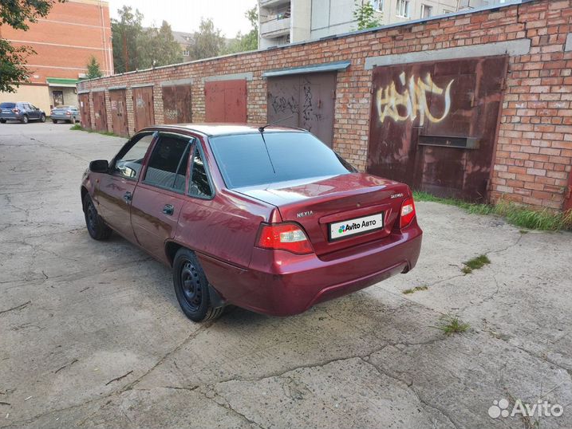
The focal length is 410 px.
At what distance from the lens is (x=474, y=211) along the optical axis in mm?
6464

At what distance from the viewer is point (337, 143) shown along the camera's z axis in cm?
909

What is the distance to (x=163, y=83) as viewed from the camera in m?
16.0

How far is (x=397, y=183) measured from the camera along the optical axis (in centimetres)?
317

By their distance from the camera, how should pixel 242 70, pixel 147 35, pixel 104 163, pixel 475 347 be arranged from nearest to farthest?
pixel 475 347 < pixel 104 163 < pixel 242 70 < pixel 147 35

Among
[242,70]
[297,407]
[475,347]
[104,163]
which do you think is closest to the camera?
[297,407]

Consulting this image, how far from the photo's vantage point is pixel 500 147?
6348mm

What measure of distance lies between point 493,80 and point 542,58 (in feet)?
2.24

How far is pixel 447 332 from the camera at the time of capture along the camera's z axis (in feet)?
10.0

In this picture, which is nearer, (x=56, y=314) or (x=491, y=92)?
(x=56, y=314)

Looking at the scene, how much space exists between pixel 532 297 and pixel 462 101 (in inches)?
159

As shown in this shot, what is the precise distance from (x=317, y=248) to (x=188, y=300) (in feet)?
4.18

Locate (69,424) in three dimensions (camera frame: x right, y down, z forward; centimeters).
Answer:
(-115, 111, 215)

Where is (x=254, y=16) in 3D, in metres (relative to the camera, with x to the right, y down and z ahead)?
(-4.02, -25.55, 52.44)

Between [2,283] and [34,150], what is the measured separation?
1357cm

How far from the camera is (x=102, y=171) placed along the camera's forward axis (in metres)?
4.56

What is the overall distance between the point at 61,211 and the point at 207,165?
15.5 feet

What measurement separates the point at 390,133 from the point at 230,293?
20.1ft

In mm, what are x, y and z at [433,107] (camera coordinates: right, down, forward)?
(2578, -1874, 7109)

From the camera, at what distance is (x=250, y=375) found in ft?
8.36

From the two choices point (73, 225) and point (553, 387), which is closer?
point (553, 387)

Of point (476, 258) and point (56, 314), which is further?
point (476, 258)

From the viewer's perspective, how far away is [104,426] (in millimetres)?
2139
